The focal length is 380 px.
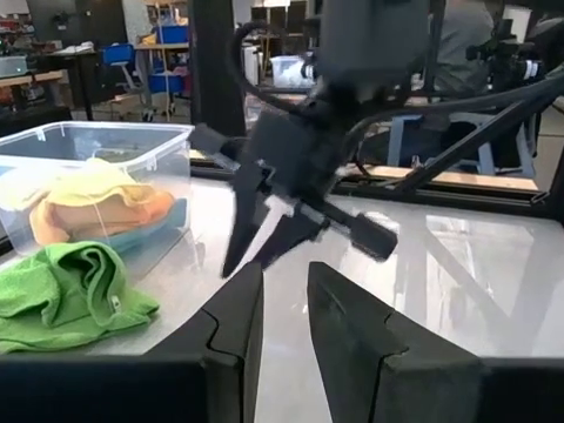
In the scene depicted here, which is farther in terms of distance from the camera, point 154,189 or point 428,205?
point 428,205

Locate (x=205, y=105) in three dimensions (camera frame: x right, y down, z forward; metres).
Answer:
(-0.729, -1.000, 3.544)

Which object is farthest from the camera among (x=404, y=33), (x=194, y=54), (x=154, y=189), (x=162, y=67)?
(x=162, y=67)

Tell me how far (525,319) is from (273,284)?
0.263 m

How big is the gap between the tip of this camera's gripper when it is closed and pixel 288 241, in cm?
18.2

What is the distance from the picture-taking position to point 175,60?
462.3 centimetres

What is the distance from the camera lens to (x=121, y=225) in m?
0.423

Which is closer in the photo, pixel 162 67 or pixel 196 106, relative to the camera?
pixel 196 106

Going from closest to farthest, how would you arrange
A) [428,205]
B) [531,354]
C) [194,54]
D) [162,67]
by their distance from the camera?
[531,354] < [428,205] < [194,54] < [162,67]

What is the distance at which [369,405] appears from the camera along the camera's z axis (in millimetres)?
64

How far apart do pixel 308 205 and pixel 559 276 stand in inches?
14.59

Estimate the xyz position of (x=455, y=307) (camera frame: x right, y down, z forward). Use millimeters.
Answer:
(183, 102, 415)

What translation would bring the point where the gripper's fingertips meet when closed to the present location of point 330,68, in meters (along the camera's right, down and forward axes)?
(0.027, -0.107, 0.124)

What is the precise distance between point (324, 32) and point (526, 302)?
36.9 cm

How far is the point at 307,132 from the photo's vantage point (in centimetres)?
24.7

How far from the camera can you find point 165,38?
14.660 feet

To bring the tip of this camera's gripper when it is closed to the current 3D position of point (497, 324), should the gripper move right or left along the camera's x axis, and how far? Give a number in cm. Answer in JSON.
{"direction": "right", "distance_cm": 21.2}

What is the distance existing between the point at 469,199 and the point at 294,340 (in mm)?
417

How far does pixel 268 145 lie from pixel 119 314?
0.774 feet

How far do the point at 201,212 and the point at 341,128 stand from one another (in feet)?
1.335

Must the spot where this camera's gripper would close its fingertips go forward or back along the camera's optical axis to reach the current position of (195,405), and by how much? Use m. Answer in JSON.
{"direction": "back", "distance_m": 0.075}

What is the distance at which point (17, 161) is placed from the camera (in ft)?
1.245

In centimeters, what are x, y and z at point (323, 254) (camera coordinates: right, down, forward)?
(5.4, 5.7, 51.3)

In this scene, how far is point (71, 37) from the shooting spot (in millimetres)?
3996

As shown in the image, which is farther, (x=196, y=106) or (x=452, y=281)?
(x=196, y=106)

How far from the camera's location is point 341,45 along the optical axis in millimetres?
226

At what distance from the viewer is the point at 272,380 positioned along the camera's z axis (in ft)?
1.071
